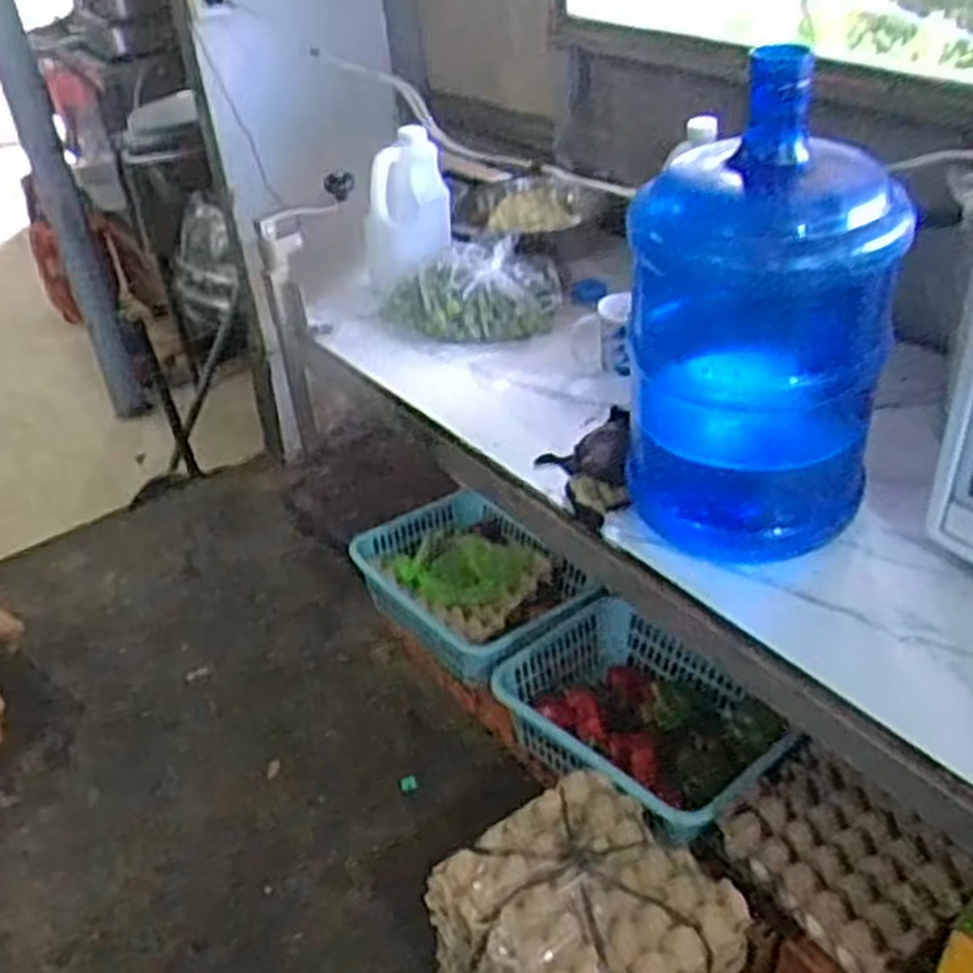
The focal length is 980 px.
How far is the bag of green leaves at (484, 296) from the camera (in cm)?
153.2
